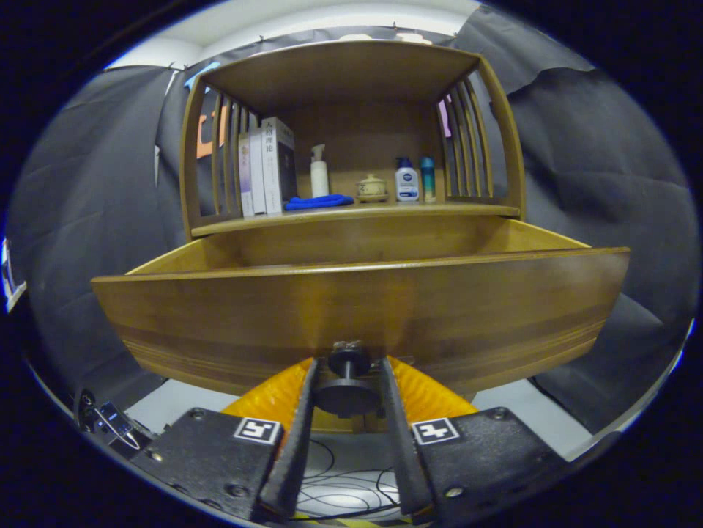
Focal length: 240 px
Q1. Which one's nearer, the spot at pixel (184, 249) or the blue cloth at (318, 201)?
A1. The spot at pixel (184, 249) is nearer.

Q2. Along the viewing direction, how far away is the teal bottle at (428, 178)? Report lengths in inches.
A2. It's 23.4 inches away.

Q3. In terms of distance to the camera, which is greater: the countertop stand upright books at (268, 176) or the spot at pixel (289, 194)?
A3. It would be the spot at pixel (289, 194).

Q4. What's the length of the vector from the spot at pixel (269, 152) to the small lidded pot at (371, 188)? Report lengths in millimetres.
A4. The distance is about 266 millimetres.

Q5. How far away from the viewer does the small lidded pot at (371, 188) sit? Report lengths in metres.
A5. Depth: 0.555 metres.

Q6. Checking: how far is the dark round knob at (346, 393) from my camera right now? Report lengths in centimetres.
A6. Depth: 9.4 centimetres.

